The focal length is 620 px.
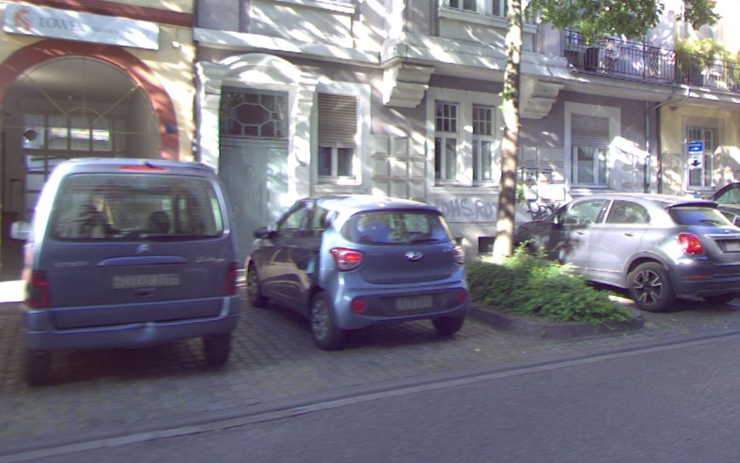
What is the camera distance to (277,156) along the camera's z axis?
12.8 meters

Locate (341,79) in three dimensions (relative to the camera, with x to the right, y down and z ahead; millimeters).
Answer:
(-591, -3038, 12922)

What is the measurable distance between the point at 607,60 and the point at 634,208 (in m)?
8.87

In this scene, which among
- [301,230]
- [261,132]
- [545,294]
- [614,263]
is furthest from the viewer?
[261,132]

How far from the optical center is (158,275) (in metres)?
5.27

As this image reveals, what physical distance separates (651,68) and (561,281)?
470 inches

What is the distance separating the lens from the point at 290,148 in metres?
12.5

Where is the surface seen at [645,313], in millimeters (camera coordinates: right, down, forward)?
(3522, 1004, 7857)

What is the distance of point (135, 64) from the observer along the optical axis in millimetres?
11117

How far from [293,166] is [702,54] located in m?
12.6

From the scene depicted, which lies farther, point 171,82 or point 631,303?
point 171,82

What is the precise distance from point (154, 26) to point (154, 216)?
713 centimetres

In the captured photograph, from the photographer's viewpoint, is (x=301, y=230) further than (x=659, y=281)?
No

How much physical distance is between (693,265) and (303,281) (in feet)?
16.9

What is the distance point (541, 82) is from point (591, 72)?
1428 mm

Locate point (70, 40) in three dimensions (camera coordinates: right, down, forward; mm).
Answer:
(-5010, -3088, 10675)

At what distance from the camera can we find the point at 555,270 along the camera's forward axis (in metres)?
7.67

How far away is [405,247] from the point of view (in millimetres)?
6370

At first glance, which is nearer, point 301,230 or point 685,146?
point 301,230

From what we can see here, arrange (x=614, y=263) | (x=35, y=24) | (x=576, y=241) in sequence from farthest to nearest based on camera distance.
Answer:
(x=35, y=24) → (x=576, y=241) → (x=614, y=263)

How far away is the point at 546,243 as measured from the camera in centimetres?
1018

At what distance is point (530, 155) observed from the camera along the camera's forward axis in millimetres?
15345

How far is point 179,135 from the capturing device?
11550 mm
